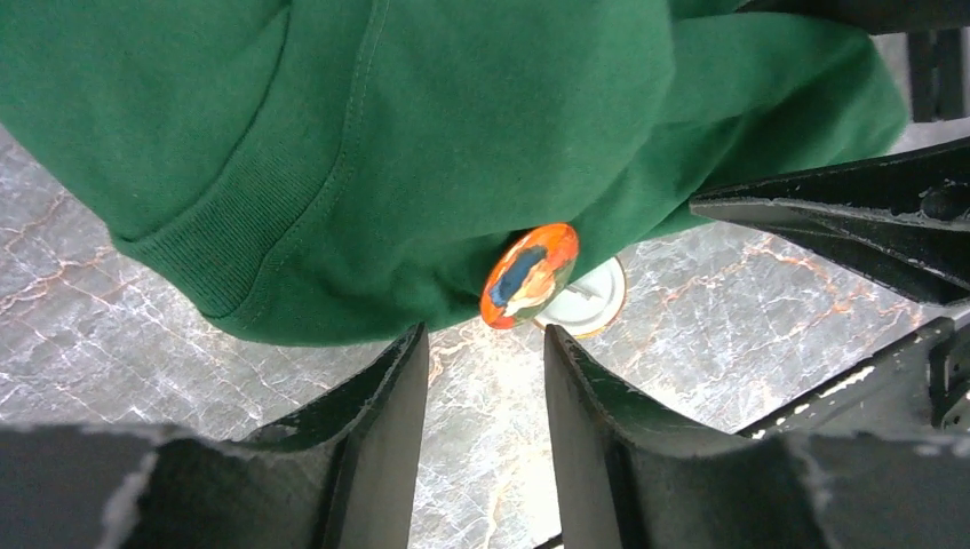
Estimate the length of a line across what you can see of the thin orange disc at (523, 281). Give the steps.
Actual size ≈ 4.2 cm
Edges: (485, 320), (575, 230)
Size in the image = √((575 − 485)² + (320 − 230)²) = 127 px
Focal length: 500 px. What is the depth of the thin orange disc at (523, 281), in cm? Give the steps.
Distance = focal length × actual size ÷ size in the image = 500 × 4.2 ÷ 127 = 16.5 cm
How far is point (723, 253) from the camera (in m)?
0.242
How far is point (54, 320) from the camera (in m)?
0.150
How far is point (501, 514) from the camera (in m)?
0.222
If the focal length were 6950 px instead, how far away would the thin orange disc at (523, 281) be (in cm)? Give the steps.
Distance = focal length × actual size ÷ size in the image = 6950 × 4.2 ÷ 127 = 229.8 cm
